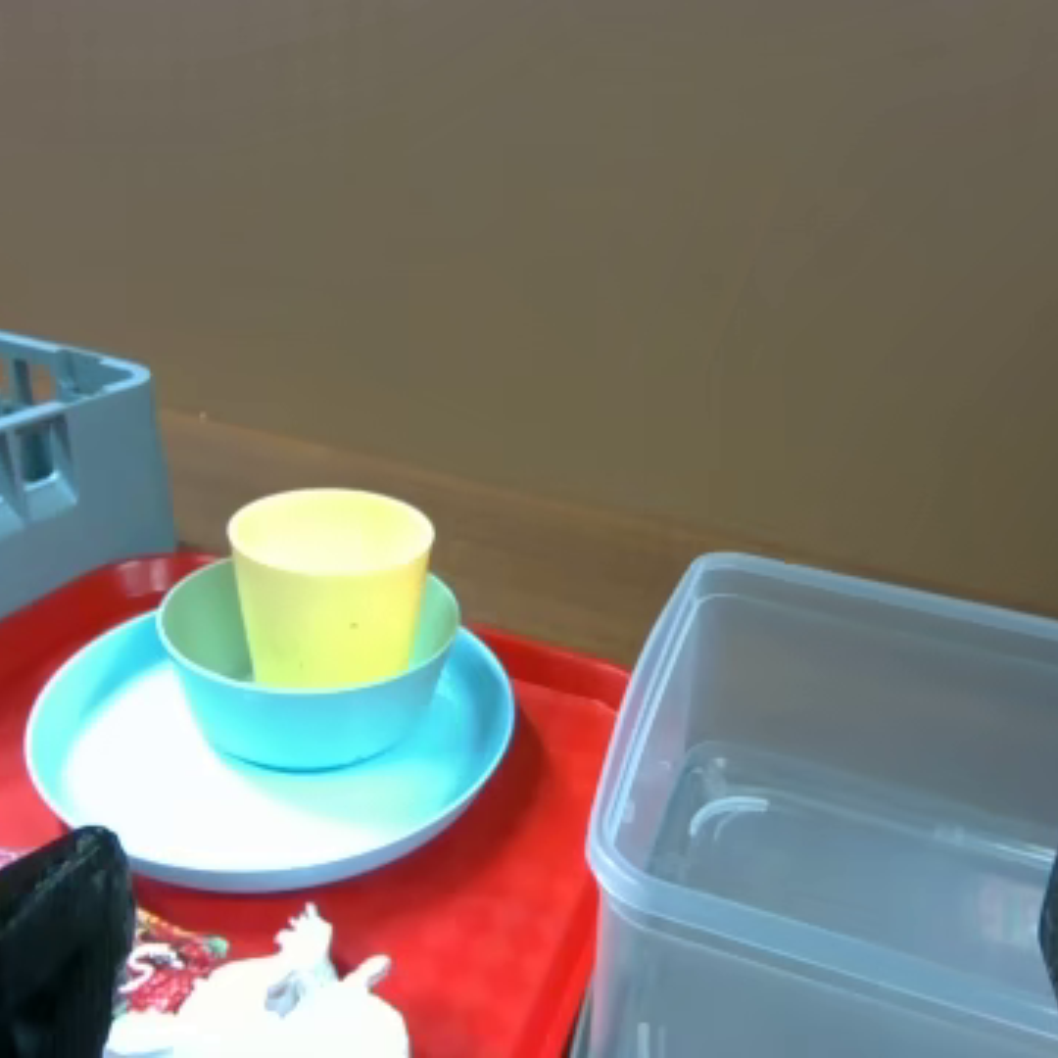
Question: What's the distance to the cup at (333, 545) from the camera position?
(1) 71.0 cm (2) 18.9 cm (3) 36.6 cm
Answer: (3) 36.6 cm

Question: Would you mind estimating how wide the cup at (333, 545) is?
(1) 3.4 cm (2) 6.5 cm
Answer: (2) 6.5 cm

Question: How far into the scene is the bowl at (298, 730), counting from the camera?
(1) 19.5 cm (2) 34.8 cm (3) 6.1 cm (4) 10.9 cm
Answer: (2) 34.8 cm

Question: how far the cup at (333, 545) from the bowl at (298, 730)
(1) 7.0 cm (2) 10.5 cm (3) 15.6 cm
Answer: (1) 7.0 cm

